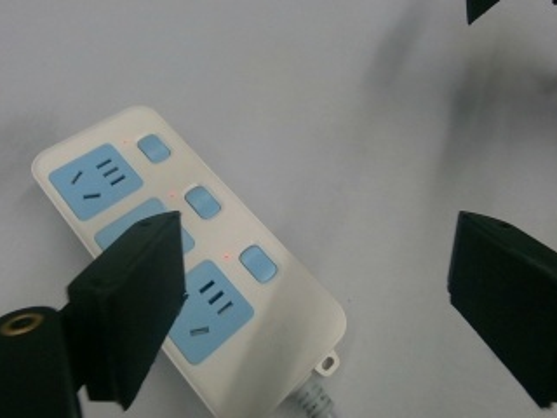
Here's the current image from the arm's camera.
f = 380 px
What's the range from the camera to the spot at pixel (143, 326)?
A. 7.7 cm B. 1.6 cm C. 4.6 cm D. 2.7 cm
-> A
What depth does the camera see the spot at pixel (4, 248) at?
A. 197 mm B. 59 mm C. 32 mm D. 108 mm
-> A
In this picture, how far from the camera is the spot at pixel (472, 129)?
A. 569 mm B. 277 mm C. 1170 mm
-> B
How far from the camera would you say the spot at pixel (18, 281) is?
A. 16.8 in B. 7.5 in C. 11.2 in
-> B
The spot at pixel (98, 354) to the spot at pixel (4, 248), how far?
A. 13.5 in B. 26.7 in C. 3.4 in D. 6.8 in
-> D
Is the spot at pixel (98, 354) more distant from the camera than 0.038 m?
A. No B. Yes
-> B
